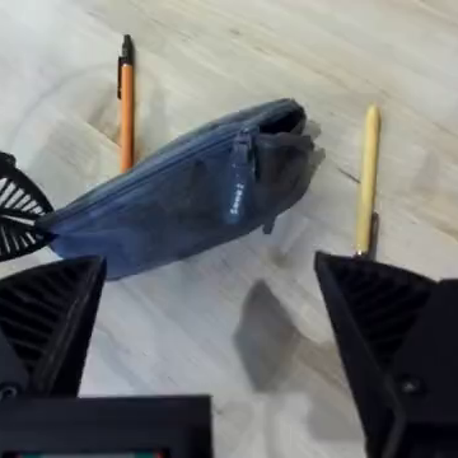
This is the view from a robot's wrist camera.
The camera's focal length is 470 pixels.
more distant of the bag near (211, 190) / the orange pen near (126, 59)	The orange pen
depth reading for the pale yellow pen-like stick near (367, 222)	343 mm
